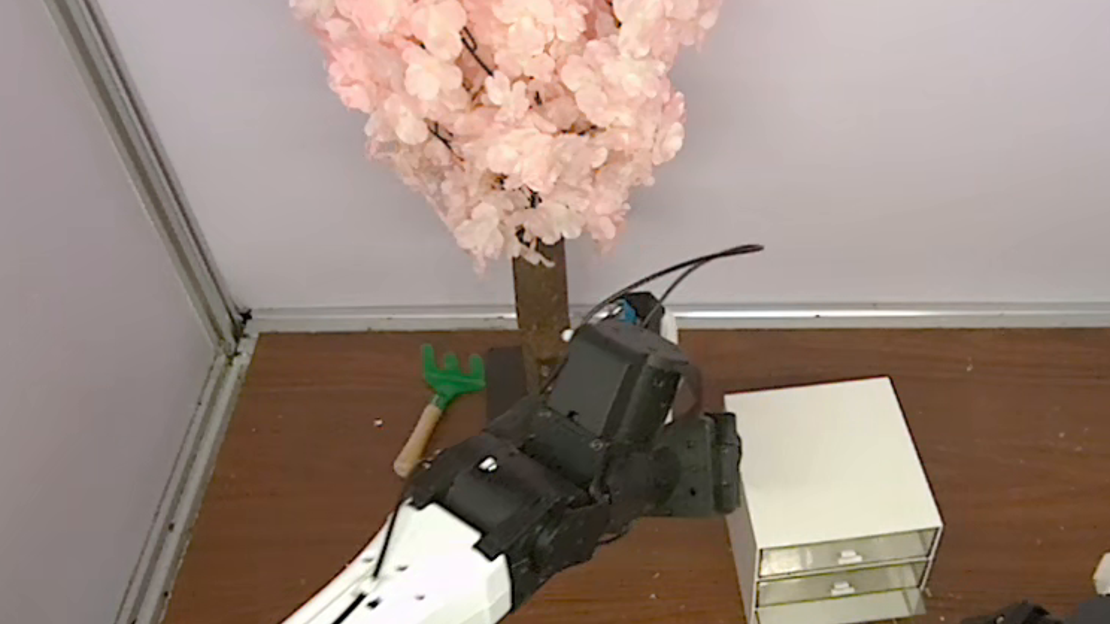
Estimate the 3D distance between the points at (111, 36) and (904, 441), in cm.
81.4
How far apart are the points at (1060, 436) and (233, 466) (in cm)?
85.8
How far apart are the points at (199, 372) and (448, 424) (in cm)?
34.1
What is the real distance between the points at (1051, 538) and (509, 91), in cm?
66.8
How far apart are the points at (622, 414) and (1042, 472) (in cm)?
65.3
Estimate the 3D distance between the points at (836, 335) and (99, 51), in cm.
79.6
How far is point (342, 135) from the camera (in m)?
0.812
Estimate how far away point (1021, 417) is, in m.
1.152
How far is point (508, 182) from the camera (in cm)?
74.5
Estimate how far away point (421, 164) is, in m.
0.877
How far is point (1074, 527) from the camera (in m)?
1.060
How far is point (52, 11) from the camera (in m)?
0.942
